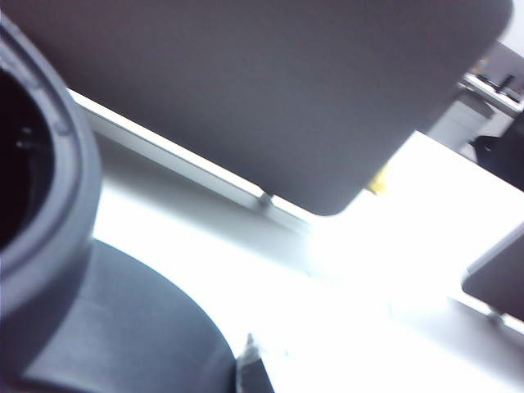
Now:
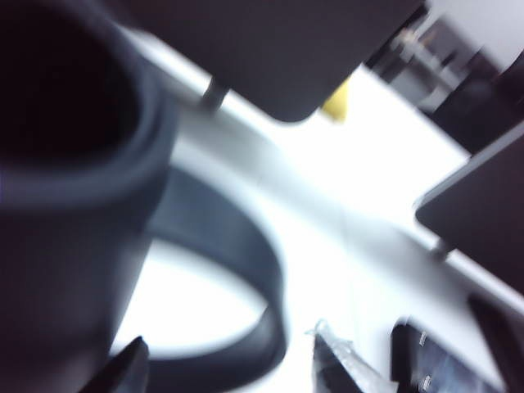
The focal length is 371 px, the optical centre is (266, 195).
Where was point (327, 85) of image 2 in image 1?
[356, 187]
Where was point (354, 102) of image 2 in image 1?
[396, 167]
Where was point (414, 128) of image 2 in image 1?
[465, 179]
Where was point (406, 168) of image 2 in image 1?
[456, 227]
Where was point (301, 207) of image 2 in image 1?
[346, 294]
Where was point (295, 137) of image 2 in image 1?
[336, 222]
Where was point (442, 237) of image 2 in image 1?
[490, 304]
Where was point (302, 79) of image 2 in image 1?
[333, 184]
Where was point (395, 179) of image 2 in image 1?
[443, 243]
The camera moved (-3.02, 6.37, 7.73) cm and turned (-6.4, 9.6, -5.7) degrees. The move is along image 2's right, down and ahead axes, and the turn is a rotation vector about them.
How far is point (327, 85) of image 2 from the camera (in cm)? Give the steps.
Same point in image 1: (356, 187)
Lens distortion: small
Corrected for the turn = (356, 187) rotated by (6.4, -9.6, 5.7) degrees = (295, 152)
Parallax in y = 152 − 85 = 67 px
Pixels from centre = 152 − 195 = -43 px
Depth = (focal length × move down − pixels from centre × move ahead) ÷ parallax = (371 × 6.37 − (-43) × 7.73) ÷ 67 = (2363.27 − (-332.39)) ÷ 67 = 2695.66 ÷ 67 = 40.2 cm
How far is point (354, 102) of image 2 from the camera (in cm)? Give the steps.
Same point in image 1: (396, 167)
Lens distortion: small
Corrected for the turn = (396, 167) rotated by (6.4, -9.6, 5.7) degrees = (335, 137)
Parallax in y = 137 − 102 = 35 px
Pixels from centre = 137 − 195 = -58 px
Depth = (focal length × move down − pixels from centre × move ahead) ÷ parallax = (371 × 6.37 − (-58) × 7.73) ÷ 35 = (2363.27 − (-448.34)) ÷ 35 = 2811.61 ÷ 35 = 80.3 cm
